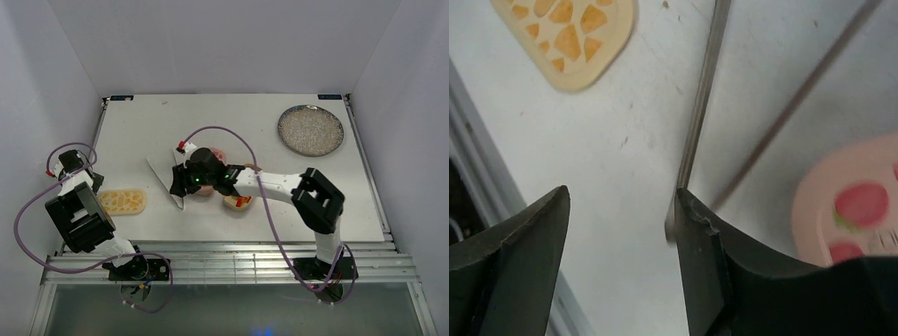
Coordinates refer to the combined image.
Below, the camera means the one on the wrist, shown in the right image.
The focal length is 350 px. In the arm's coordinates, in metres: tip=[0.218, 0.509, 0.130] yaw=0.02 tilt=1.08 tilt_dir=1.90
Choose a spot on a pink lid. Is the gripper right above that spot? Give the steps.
Pink lid: pixel (857, 206)
Going straight down, the gripper lands at: (702, 198)
Error right in the picture ~ 0.089 m
Error up in the picture ~ -0.003 m
Picture right, in the arm's axes = (cos(yaw), sin(yaw)) = (cos(0.02), sin(0.02)) = (1.000, 0.020)
Picture up, in the arm's axes = (-sin(yaw), cos(yaw)) = (-0.020, 1.000)
Move = error right * picture right + error up * picture up = 0.089 * (1.000, 0.020) + (-0.003) * (-0.020, 1.000) = (0.089, -0.001) m
Goal = tip + move = (0.218, 0.509) + (0.089, -0.001) = (0.307, 0.508) m
Length of the move = sqrt(0.089**2 + (-0.001)**2) = 0.089 m
Lined up (within 0.02 m)? 0.089 >= 0.02, so no
